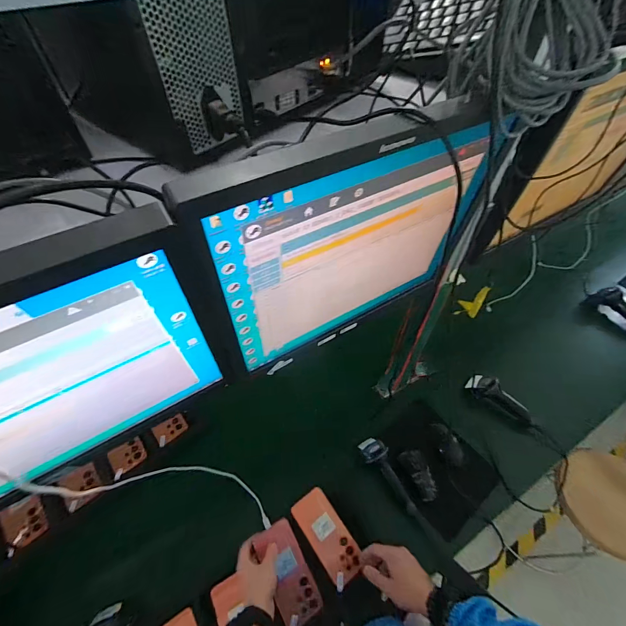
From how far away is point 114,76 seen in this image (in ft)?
1.203

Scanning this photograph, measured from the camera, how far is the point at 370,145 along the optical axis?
26.0 cm

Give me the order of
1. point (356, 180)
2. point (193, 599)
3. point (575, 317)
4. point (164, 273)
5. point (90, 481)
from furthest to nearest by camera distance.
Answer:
1. point (575, 317)
2. point (90, 481)
3. point (193, 599)
4. point (356, 180)
5. point (164, 273)

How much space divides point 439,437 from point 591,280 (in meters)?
0.776

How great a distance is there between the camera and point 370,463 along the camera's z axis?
739 millimetres

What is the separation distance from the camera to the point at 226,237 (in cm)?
25.7

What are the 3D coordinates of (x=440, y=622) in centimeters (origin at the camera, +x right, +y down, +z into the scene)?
(18.2, 44.1, 47.0)

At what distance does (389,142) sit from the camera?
0.878 ft

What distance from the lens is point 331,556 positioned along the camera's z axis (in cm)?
66.0

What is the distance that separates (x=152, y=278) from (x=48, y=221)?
153 millimetres

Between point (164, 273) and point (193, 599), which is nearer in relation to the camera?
point (164, 273)

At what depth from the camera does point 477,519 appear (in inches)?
27.83

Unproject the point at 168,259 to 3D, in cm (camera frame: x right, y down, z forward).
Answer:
(-10.2, -3.8, 23.4)

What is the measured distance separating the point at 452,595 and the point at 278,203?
2.500 feet

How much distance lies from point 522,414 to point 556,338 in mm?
478

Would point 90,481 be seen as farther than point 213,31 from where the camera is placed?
Yes

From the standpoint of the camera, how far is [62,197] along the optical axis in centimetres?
29.2

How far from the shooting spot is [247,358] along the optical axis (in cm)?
41.8

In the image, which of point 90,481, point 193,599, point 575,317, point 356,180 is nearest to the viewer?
point 356,180

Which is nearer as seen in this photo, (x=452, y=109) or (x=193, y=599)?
(x=452, y=109)

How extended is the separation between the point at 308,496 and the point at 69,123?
0.734 meters

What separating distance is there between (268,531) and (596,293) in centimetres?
119.9

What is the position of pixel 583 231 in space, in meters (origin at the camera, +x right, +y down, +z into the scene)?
(0.858, -0.259, 1.048)
